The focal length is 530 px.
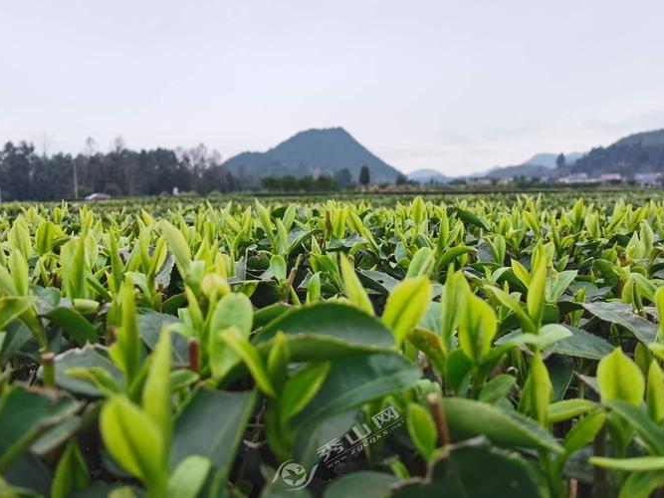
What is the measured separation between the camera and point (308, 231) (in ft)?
5.77

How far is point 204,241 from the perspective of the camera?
122 centimetres

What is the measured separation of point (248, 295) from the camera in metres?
1.18

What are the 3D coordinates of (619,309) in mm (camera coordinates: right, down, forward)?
(594, 125, 1113)

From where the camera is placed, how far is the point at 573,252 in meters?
2.18

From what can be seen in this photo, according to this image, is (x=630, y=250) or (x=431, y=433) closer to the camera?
(x=431, y=433)

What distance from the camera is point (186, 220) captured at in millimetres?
3239

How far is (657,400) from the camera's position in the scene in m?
0.73

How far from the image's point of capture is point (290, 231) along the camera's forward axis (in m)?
2.22

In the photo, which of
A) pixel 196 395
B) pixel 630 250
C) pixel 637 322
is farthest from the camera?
pixel 630 250

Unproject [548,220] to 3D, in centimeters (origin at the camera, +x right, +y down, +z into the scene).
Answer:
(121, -16, 300)

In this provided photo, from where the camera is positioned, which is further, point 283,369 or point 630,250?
point 630,250

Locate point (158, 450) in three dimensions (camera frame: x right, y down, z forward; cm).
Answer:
(-17, 20, 51)

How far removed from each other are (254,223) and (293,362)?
1.83 meters

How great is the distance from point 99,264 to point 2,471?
1.00m

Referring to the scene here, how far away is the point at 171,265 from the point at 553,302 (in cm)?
91

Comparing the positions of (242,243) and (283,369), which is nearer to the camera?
(283,369)

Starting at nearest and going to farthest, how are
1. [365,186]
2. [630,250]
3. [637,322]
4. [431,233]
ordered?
[637,322] → [630,250] → [431,233] → [365,186]

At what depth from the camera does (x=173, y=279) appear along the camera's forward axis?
139 centimetres

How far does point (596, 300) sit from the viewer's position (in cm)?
145

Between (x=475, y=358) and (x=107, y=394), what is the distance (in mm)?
500

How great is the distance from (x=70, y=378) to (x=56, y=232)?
118cm

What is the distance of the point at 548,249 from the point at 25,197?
296ft
